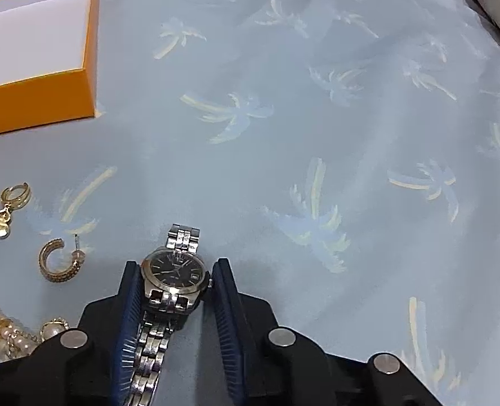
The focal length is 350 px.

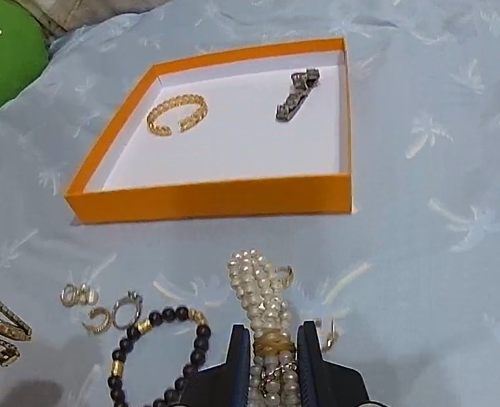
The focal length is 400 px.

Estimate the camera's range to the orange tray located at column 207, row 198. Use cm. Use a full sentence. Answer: The distance from the camera to the orange tray located at column 207, row 198 is 26.1 cm.
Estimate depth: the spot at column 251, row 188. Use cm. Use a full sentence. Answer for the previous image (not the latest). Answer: The estimated depth of the spot at column 251, row 188 from the camera is 15.8 cm.
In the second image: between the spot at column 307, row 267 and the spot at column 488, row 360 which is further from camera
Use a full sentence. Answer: Between the spot at column 307, row 267 and the spot at column 488, row 360, the greater distance from the camera belongs to the spot at column 307, row 267.
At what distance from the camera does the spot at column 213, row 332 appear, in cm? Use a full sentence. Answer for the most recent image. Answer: The camera depth at the spot at column 213, row 332 is 21.3 cm.
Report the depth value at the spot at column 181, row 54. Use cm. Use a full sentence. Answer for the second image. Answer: From the lens, the spot at column 181, row 54 is about 48.5 cm away.
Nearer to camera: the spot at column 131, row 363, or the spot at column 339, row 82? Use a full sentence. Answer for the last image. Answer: When the spot at column 131, row 363 and the spot at column 339, row 82 are compared by distance to the camera, the closer is the spot at column 131, row 363.
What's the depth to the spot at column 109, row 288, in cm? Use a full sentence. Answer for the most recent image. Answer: Seen from the camera, the spot at column 109, row 288 lies at a depth of 25.3 cm.
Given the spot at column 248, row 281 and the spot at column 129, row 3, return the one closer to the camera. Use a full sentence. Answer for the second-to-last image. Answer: Measured from the camera, the closer of the spot at column 248, row 281 and the spot at column 129, row 3 is the spot at column 248, row 281.
